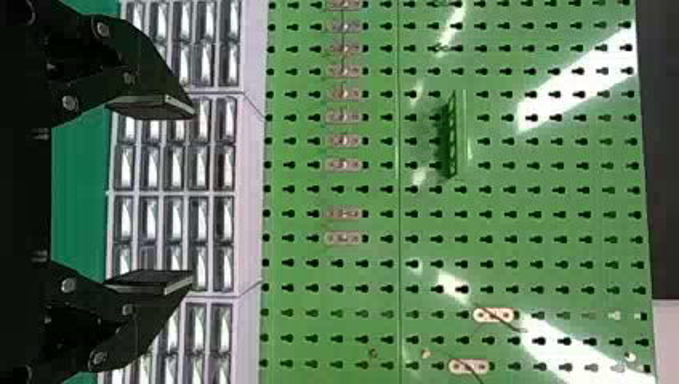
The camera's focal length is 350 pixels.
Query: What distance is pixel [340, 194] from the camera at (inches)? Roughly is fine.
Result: ~28 in
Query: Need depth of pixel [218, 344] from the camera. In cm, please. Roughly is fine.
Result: ~54 cm
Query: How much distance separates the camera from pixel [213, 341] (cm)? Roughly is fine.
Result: ~54 cm
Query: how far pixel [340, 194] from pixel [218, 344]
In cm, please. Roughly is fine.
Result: ~35 cm
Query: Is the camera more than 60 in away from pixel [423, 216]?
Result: No
